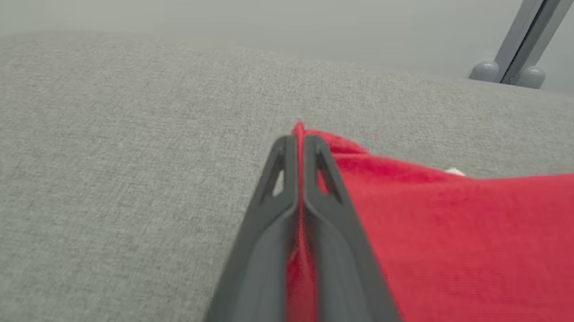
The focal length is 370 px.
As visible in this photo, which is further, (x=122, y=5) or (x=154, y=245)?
(x=122, y=5)

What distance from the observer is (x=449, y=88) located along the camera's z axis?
0.933 feet

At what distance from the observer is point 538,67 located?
559 mm

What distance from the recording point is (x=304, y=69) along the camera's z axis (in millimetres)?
286

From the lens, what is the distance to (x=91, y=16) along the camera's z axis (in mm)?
602

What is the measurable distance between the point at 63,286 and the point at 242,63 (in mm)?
194

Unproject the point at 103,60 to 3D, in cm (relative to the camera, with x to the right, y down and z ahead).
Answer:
(-13.9, -7.6, 28.3)

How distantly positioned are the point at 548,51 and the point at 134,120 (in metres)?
0.608

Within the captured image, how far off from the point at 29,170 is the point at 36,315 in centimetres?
8.1

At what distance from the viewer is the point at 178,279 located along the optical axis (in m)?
0.153

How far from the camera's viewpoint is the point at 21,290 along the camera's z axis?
0.487 ft

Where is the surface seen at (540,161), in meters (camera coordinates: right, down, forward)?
(0.152, 0.001, 0.214)

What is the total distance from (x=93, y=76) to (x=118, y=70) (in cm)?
1.8

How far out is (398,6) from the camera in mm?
515

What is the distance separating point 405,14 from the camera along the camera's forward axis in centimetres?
52.2

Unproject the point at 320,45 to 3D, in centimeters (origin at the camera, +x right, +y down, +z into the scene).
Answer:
(5.3, -18.5, 57.7)

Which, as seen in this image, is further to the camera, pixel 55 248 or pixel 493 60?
pixel 493 60

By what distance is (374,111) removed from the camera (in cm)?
24.4

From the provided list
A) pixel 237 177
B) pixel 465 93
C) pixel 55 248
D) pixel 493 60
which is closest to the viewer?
pixel 55 248

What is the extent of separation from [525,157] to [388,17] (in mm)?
376

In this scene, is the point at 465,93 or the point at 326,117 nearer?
the point at 326,117

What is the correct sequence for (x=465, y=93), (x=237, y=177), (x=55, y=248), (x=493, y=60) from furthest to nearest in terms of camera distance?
1. (x=493, y=60)
2. (x=465, y=93)
3. (x=237, y=177)
4. (x=55, y=248)

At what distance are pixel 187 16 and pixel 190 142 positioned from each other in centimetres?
43.9
